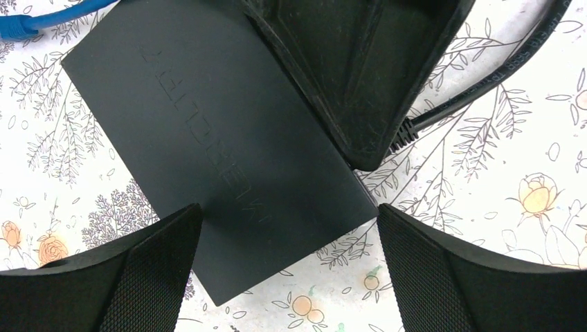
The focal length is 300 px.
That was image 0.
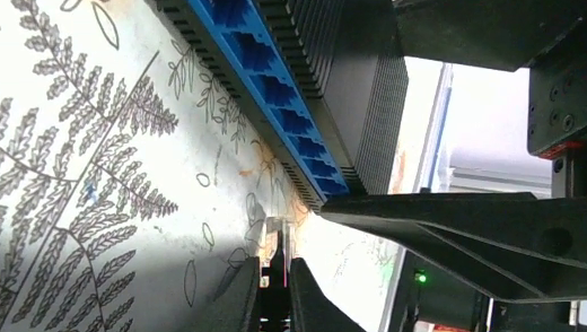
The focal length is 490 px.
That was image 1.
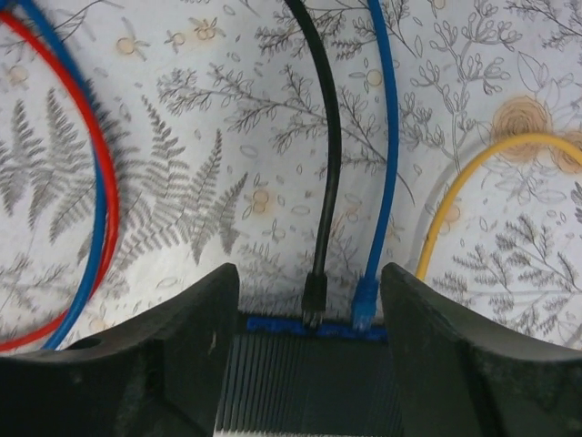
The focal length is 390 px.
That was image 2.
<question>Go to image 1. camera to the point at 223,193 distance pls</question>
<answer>roughly 131 mm</answer>
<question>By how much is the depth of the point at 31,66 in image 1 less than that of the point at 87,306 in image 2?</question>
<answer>164 mm</answer>
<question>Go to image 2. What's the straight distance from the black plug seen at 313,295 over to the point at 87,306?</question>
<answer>roughly 133 mm</answer>
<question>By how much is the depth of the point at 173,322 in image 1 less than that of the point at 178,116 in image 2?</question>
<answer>105 mm</answer>
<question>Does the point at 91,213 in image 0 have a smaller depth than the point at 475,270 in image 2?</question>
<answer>yes</answer>
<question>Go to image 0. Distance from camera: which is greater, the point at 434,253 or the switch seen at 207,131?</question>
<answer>the switch seen at 207,131</answer>
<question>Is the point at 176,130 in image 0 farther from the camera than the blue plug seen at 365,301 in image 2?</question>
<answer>no</answer>
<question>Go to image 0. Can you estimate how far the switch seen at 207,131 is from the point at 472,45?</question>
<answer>roughly 132 mm</answer>
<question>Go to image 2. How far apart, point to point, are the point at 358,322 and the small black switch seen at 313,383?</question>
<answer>roughly 44 mm</answer>
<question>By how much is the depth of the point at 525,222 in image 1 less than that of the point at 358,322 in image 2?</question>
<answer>102 mm</answer>
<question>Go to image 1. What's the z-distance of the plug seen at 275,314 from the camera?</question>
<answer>roughly 131 mm</answer>
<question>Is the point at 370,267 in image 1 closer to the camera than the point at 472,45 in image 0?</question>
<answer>no</answer>
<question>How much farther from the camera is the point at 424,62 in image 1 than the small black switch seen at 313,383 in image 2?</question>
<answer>200 mm</answer>
